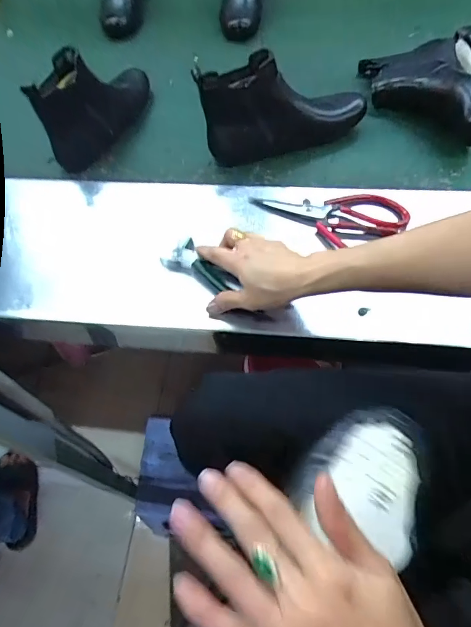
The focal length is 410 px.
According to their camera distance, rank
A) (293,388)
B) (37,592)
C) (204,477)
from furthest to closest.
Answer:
(37,592) → (293,388) → (204,477)

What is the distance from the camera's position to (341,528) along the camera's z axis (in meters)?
0.23

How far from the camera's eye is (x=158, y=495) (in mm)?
874

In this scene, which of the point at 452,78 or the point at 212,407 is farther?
the point at 452,78

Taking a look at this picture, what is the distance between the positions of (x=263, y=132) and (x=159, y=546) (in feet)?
3.25

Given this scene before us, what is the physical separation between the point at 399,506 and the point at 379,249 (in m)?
0.21

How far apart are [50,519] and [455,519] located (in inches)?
40.60

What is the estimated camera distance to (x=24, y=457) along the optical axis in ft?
3.49

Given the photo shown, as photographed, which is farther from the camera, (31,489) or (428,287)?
(31,489)

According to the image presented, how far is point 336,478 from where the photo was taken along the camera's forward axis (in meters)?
0.28

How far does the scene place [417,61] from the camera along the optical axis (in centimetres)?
65.6

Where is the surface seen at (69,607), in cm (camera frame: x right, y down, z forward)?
(-40.2, 71.2, 100.1)

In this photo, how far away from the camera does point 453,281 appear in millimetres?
348

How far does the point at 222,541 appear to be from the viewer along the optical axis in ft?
0.77

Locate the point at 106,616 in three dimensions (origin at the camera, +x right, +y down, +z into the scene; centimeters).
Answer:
(-30.9, 72.7, 99.0)

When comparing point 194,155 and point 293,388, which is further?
point 194,155

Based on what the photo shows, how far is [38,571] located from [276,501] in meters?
1.06

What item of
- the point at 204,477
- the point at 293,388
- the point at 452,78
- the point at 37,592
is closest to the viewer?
the point at 204,477

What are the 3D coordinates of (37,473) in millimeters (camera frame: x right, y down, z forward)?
(-515, 415, 1074)

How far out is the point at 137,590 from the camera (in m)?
1.01

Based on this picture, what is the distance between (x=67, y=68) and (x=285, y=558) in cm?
67.0

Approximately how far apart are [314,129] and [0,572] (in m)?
1.20

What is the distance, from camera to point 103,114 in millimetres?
638
